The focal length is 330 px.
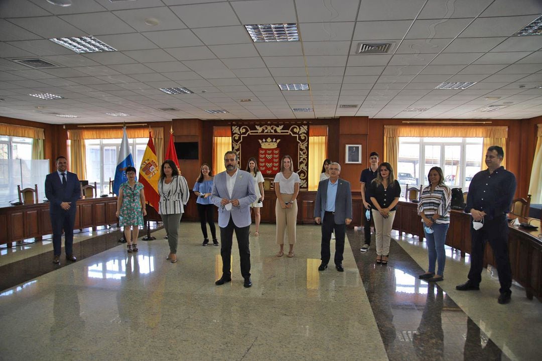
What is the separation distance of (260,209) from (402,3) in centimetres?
678

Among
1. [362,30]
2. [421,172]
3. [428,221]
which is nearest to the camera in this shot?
[362,30]

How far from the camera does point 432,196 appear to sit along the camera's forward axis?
411 centimetres

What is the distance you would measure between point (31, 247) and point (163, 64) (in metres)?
4.41

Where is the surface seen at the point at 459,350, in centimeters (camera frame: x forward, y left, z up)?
(259, -147, -133)

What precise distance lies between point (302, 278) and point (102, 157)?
9.90 m

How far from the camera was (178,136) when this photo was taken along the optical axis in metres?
10.0

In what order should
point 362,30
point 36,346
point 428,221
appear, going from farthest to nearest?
point 428,221 > point 362,30 > point 36,346

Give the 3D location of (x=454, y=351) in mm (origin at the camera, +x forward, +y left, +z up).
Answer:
(2580, -1433, -1329)

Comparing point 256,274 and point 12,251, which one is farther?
point 12,251

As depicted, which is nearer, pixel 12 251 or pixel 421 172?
pixel 12 251

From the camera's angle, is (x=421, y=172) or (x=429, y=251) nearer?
(x=429, y=251)

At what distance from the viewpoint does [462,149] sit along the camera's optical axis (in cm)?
986

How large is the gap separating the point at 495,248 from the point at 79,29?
4.99 m

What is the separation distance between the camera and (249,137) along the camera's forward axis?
9.81m

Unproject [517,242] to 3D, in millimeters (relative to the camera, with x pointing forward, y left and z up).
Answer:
(3932, -2928, -733)

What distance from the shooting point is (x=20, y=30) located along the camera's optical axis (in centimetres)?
344

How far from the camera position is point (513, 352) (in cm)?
257

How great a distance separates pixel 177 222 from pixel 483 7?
4.47 metres

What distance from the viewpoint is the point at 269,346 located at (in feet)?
8.61

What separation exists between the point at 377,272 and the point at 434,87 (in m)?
3.34

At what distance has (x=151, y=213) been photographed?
30.1 feet

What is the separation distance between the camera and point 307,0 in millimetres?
2775
